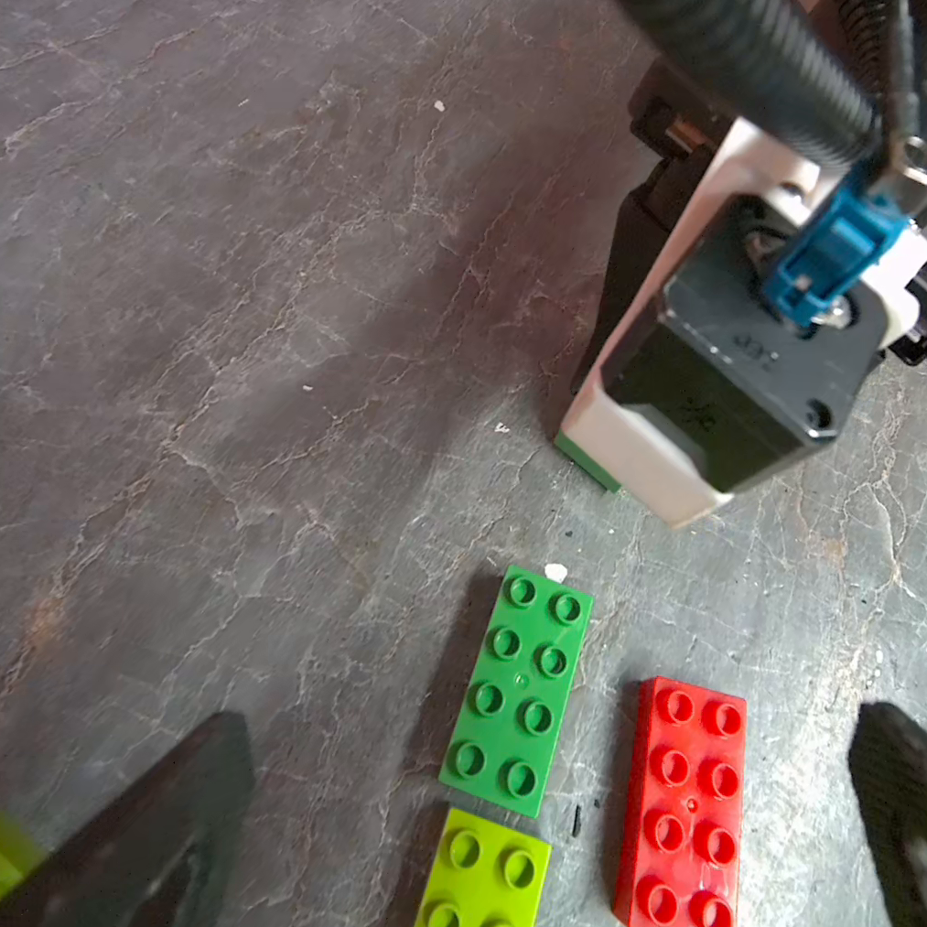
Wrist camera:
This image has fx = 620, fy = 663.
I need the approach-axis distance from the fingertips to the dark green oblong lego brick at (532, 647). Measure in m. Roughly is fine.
0.08
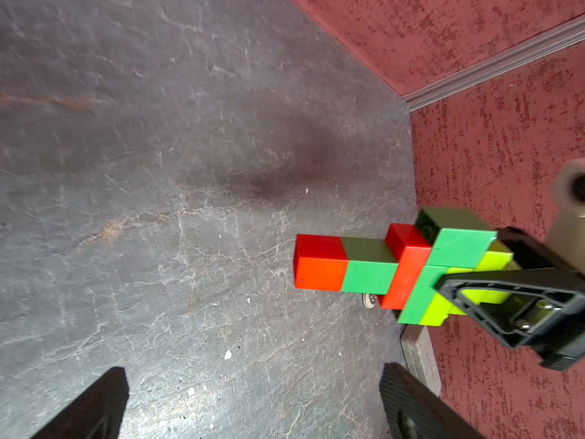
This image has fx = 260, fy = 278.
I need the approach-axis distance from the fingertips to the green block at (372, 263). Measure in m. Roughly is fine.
0.11
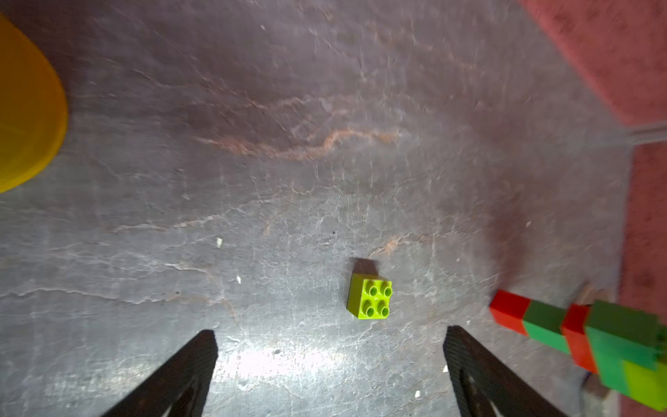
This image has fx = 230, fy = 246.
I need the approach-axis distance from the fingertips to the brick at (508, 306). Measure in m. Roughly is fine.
0.15
